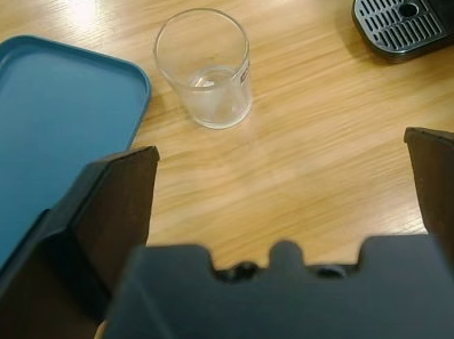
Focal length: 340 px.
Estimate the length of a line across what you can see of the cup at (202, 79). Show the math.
Real span: about 9.8 cm
Opposite edges: (199, 8), (205, 125)
Span in pixels = sqrt((205 - 199)^2 + (125 - 8)^2) = 117 px
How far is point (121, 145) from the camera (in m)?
0.323
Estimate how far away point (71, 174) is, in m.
0.315
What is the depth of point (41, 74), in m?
0.342
